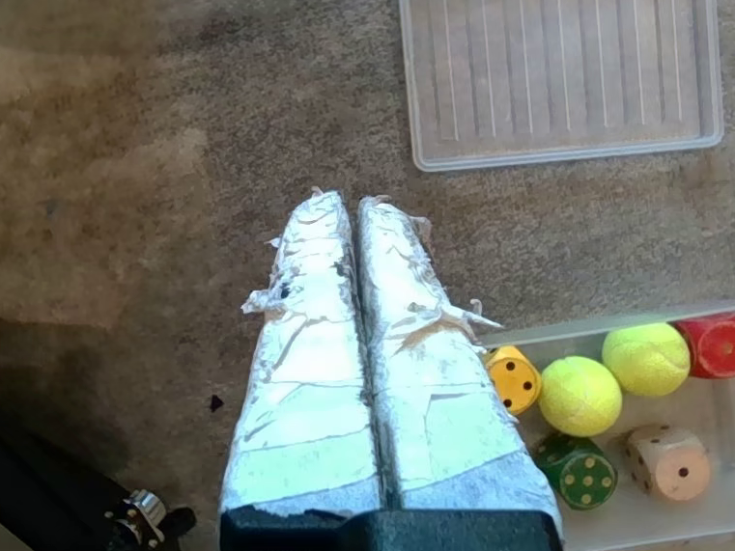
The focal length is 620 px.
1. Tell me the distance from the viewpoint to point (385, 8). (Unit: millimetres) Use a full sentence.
From the lens, point (385, 8) is about 543 millimeters away.
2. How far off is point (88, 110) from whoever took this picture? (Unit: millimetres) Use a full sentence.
The distance from the camera to point (88, 110) is 521 millimeters.
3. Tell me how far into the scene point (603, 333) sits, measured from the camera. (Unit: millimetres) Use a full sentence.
The estimated depth of point (603, 333) from the camera is 567 millimeters.
